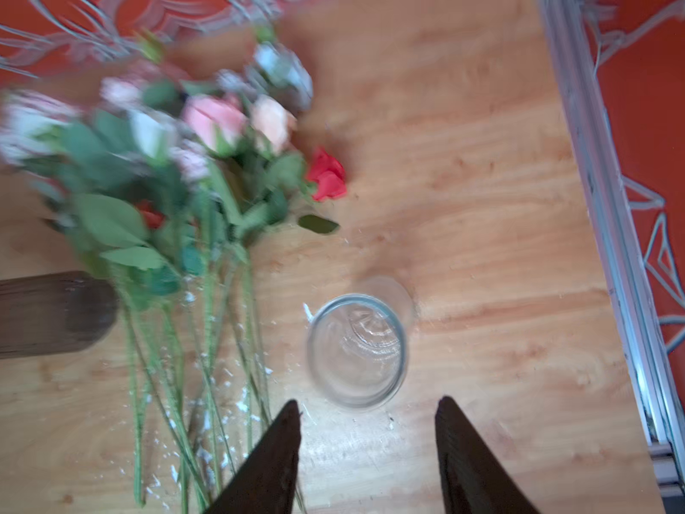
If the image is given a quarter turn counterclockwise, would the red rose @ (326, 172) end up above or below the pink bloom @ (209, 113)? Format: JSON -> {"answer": "above"}
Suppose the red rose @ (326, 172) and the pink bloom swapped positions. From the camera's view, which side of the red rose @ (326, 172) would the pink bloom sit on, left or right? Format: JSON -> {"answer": "right"}
